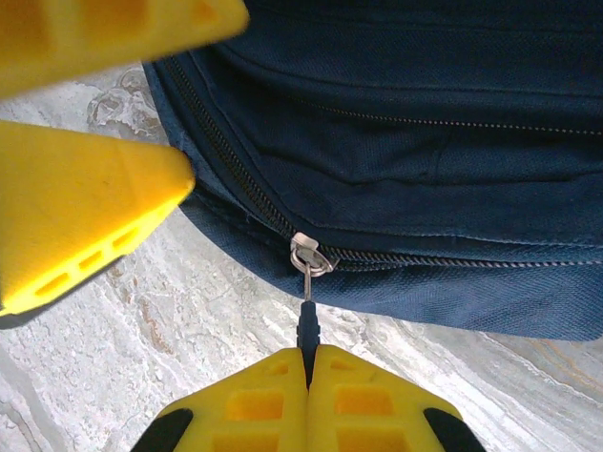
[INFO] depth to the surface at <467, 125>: 13.5 cm
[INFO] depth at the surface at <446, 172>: 13.4 cm
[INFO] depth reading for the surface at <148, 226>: 12.1 cm
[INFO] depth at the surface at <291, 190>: 13.5 cm
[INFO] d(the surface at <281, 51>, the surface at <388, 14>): 4.0 cm
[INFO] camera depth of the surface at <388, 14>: 13.1 cm
